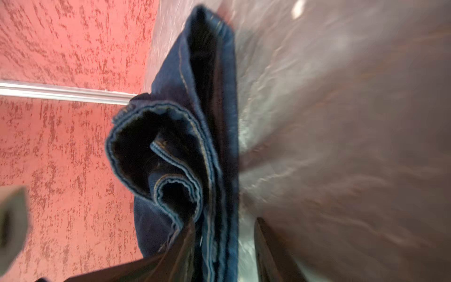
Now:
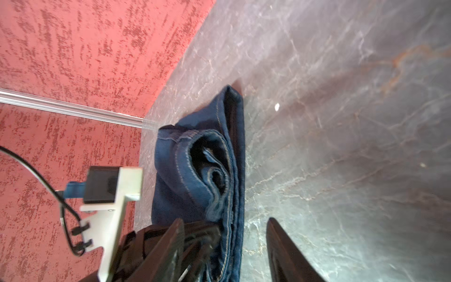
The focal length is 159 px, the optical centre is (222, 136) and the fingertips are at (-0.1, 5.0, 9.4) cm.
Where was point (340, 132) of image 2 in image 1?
out of view
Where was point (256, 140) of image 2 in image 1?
[256, 97]
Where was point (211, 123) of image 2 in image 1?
[175, 88]
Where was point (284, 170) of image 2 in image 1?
[319, 155]
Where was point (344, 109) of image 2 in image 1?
out of view
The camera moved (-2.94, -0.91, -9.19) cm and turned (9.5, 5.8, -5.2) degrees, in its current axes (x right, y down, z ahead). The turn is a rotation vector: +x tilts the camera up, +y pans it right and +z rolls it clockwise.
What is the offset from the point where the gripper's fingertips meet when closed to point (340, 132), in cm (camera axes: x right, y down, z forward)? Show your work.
Match in image 1: out of view, so can't triangulate
Depth ≈ 12.8 cm
Right of the camera = (x − centre x) × depth ÷ focal length = (340 − 222) × 12.8 ÷ 159 = 9.5 cm
Down from the camera = (y − centre y) × depth ÷ focal length = (132 − 136) × 12.8 ÷ 159 = -0.3 cm
From the fingertips = (right, down, depth) − fingertips = (9.5, -0.3, 12.8) − (-0.1, 5.0, 9.4) = (9.6, -5.3, 3.4) cm
Between the fingers? no
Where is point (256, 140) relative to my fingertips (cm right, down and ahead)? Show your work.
Match in image 1: (256, 97)
Lens distortion: small
Without the rotation = (256, 97) rotated by (-9.5, -5.8, 5.2) degrees = (241, 127)
Disparity in x = 241 − 256 = -15 px
Pixels from centre = 241 − 222 = 19 px
Depth = (focal length × move right − pixels from centre × move ahead) ÷ disparity = (159 × (-2.94) − 19 × (-9.19)) ÷ (-15) = (-467.46 − (-174.61)) ÷ (-15) = -292.85 ÷ (-15) = 19.5 cm
Right of the camera = (x − centre x) × depth ÷ focal length = (256 − 222) × 19.5 ÷ 159 = 4.2 cm
Down from the camera = (y − centre y) × depth ÷ focal length = (140 − 136) × 19.5 ÷ 159 = 0.5 cm
From the fingertips = (right, down, depth) − fingertips = (4.2, 0.5, 19.5) − (-0.1, 5.0, 9.4) = (4.3, -4.5, 10.1) cm
Between the fingers? no
